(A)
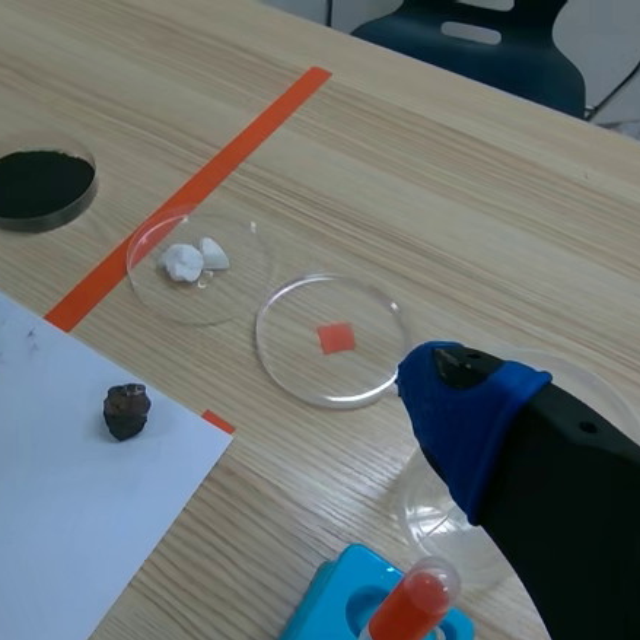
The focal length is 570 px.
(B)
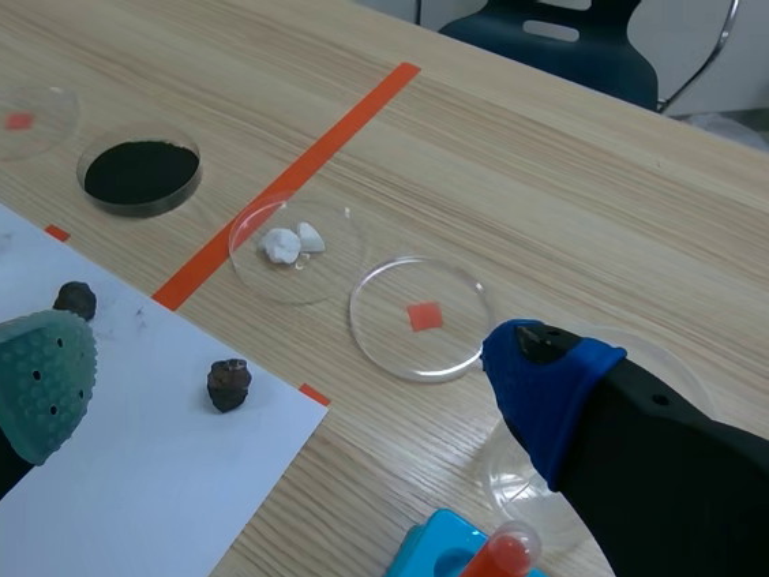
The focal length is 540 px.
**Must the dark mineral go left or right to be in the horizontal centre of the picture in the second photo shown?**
right

